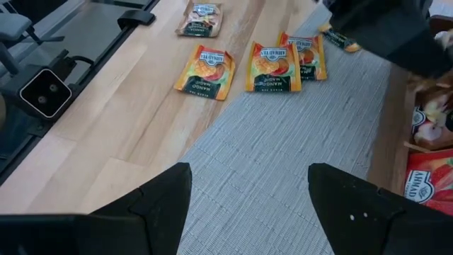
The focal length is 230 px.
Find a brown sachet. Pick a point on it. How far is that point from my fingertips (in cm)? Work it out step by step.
Where the fingertips would meet: pixel (250, 167), depth ~ 10.9 cm
Brown sachet: pixel (200, 23), depth ~ 34.8 cm
Ahead = object depth - fingertip depth = 34.8 - 10.9 = 23.9 cm
Right of the fingertips ~ -5.3 cm
Down from the fingertips ~ -17.9 cm
Distance = sqrt(ahead**2 + right**2 + down**2) = sqrt(23.9**2 + (-5.3)**2 + (-17.9)**2) = 30.3 cm
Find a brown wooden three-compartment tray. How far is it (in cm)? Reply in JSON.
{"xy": [391, 151], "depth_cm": 22.1}
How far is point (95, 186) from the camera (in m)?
0.222
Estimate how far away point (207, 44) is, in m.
0.328
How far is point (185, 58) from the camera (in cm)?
31.5
